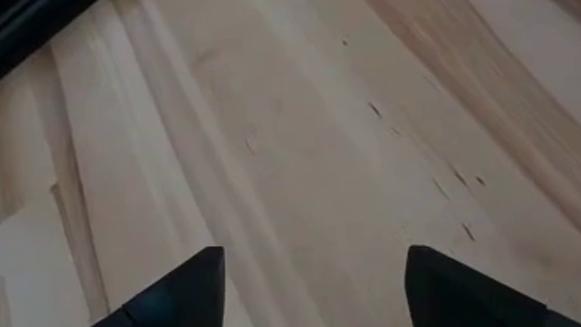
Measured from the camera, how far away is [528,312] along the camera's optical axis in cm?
7.5

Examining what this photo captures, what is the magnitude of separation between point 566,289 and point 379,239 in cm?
6.1

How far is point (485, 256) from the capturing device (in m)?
0.169

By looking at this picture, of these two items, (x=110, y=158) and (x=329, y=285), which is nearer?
(x=329, y=285)

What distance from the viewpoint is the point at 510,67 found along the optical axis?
0.191 meters

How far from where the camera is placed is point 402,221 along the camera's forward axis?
184mm

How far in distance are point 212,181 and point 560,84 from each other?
142mm

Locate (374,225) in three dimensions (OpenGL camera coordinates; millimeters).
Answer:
(31, -23, -187)

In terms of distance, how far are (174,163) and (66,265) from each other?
7.3 centimetres

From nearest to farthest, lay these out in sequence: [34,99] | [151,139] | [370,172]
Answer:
[370,172] < [151,139] < [34,99]

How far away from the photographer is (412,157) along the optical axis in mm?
192

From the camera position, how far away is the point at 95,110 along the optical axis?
0.266m

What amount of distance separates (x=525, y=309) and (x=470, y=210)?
106mm

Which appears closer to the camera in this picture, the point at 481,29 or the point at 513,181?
the point at 513,181

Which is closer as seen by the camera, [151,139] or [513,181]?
[513,181]

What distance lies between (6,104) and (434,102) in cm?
25.0

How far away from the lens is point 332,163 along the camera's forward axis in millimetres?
203

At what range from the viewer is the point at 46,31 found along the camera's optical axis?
30.2cm

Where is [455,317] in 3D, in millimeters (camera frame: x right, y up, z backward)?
(28, -26, -84)

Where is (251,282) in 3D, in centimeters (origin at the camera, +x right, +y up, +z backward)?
(-1.6, -4.7, -19.6)

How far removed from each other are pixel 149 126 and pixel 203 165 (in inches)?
1.65

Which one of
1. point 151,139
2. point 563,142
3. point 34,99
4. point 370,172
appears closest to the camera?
point 563,142

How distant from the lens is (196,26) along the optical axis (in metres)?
0.261
